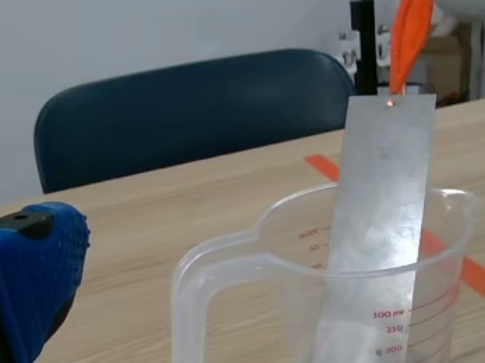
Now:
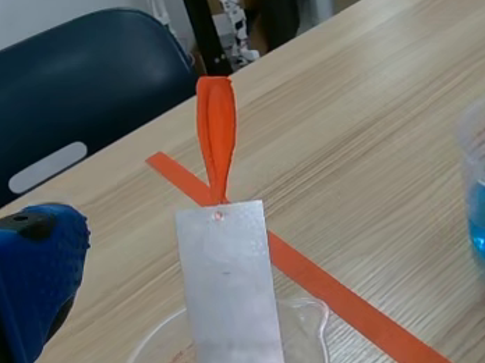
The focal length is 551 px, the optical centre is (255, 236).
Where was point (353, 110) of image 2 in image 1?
out of view
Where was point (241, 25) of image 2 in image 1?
hidden
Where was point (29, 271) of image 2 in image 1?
on the gripper
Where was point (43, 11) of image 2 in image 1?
hidden
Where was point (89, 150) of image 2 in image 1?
hidden
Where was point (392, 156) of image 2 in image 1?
out of view
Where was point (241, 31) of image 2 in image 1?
hidden
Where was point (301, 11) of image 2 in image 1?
hidden
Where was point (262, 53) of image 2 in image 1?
hidden
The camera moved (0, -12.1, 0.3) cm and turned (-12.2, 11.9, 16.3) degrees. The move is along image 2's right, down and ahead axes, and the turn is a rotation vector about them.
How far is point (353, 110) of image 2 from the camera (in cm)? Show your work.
Same point in image 1: out of view, so can't triangulate
Estimated depth ≈ 51.5 cm
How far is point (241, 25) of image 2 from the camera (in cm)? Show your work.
Same point in image 1: hidden, so can't triangulate
Estimated depth ≈ 205.2 cm
